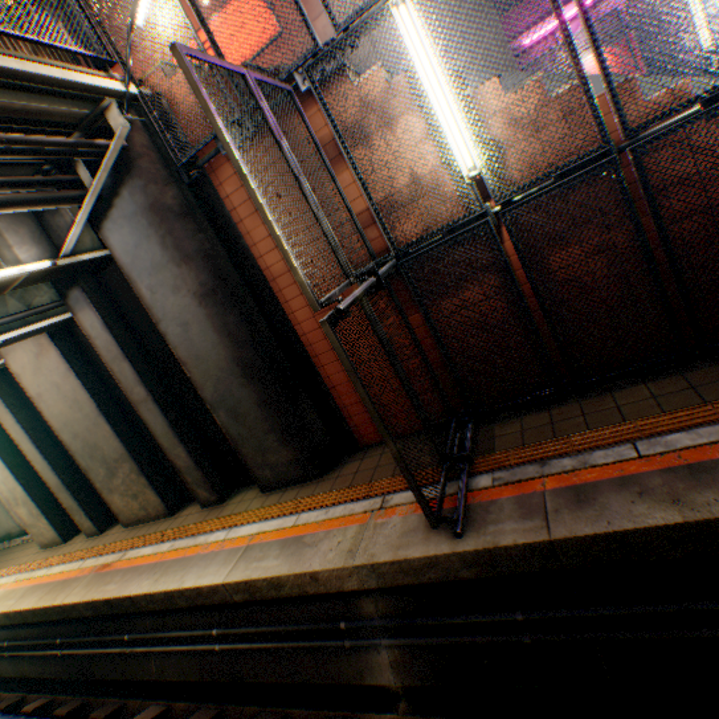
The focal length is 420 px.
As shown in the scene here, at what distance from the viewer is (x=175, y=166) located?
5.80 meters

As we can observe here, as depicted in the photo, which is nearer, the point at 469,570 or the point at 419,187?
the point at 469,570

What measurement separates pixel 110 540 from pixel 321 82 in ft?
30.4

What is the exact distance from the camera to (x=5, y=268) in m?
5.14

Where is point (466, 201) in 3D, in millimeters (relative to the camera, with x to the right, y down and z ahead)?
(1202, -1787, 4813)

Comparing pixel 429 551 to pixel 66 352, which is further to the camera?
pixel 66 352

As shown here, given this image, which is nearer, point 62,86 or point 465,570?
point 465,570

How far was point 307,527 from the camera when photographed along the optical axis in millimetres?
5611

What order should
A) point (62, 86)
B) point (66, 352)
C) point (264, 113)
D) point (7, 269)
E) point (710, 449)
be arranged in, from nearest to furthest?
point (710, 449), point (264, 113), point (62, 86), point (7, 269), point (66, 352)

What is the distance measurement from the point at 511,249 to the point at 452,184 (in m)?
1.07

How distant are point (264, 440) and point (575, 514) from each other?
4.50 m

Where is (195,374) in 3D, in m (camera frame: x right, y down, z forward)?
(-2.62, 0.23, 6.63)

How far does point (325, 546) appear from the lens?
5072mm

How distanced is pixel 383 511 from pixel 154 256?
472 cm

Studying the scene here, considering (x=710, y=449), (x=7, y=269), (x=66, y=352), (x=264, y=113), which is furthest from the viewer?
(x=66, y=352)

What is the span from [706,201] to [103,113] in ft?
22.1

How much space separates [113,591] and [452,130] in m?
8.07

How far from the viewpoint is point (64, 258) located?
232 inches

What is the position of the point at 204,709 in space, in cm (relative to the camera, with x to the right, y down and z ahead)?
(-194, 434, 529)

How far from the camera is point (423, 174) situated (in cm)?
482

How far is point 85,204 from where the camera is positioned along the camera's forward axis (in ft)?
17.6

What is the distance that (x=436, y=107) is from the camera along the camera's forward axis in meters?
4.47

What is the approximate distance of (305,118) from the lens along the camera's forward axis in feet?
16.4
